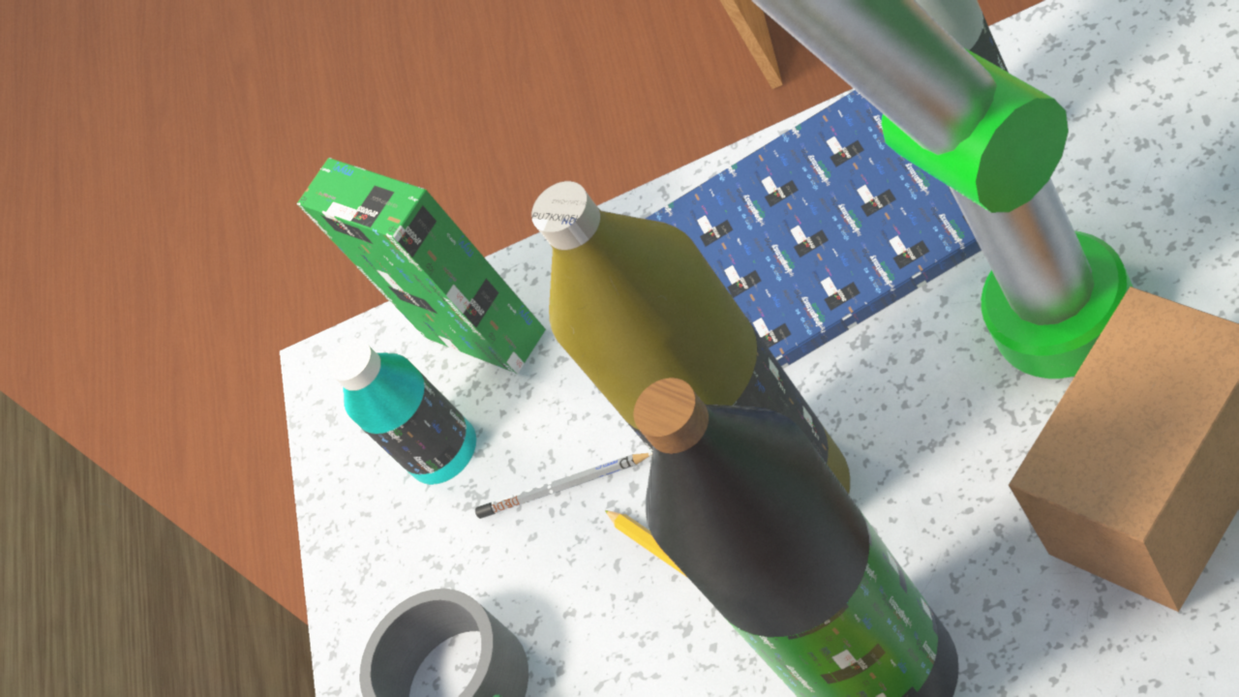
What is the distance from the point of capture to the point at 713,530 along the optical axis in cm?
93.7

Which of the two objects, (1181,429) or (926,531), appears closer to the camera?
(1181,429)

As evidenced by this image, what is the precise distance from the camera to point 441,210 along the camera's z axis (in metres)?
1.274

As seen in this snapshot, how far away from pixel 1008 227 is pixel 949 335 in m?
0.158

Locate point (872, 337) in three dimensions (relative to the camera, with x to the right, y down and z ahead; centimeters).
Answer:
(15.8, -0.7, 126.9)

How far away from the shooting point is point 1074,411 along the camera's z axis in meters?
1.081

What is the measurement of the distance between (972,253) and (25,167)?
217.3 cm

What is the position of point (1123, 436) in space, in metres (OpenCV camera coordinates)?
(0.263, 0.046, 1.061)

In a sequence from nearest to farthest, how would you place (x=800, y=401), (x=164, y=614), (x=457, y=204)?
(x=800, y=401) → (x=164, y=614) → (x=457, y=204)

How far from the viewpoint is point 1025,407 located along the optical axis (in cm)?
119.7

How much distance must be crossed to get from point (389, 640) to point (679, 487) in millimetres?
384

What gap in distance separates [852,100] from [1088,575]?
38.8 centimetres

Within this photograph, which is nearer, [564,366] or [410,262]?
[410,262]

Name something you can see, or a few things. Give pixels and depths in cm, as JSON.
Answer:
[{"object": "box", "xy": [1141, 451], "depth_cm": 105.2}]

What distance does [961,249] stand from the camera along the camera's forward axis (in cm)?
126.1

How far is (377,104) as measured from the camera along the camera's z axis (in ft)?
9.332

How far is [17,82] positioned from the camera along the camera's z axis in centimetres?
323.6

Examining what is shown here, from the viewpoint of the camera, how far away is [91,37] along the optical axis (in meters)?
3.216
